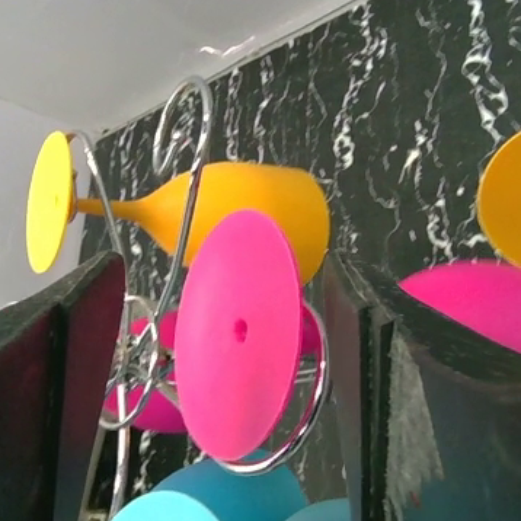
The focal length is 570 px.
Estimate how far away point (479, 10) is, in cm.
54.4
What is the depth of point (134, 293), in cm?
83.4
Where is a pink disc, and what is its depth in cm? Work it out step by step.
Position in the image: (239, 332)
Opposite edges: (226, 460), (251, 211)
Apparent size = √((251 - 226)² + (460 - 211)²) = 250 px
Physical size ≈ 7.4 cm
Distance from the camera = focal length × physical size / apparent size = 570 × 7.4 / 250 = 16.9 cm
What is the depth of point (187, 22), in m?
0.77
